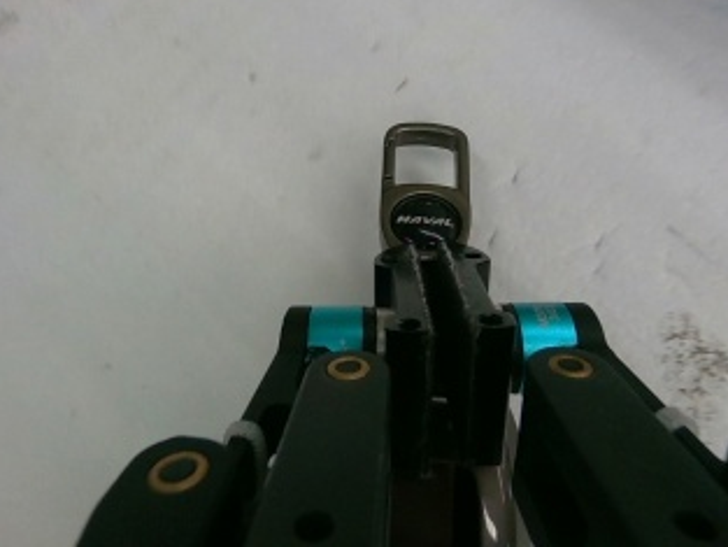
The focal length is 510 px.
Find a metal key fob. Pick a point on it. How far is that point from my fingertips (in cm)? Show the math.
Where the fingertips would meet: at (413, 306), depth ≈ 11.2 cm
Metal key fob: at (424, 208), depth ≈ 11.2 cm
Ahead = object depth - fingertip depth = 11.2 - 11.2 = 0.0 cm
Right of the fingertips ≈ 0.2 cm
Down from the fingertips ≈ -2.2 cm
Straight-line distance = √(ahead² + right² + down²) = √(0.0² + 0.2² + (-2.2)²) = 2.2 cm
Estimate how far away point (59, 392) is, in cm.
13.3
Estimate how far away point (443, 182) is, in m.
0.140
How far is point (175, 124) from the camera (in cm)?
14.6
